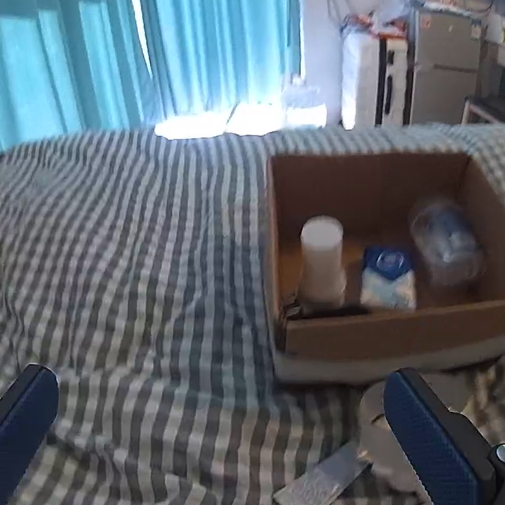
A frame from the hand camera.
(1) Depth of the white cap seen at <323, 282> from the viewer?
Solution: 32.1 cm
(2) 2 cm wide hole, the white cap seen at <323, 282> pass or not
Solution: No
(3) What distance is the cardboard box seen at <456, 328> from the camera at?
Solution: 23.9 cm
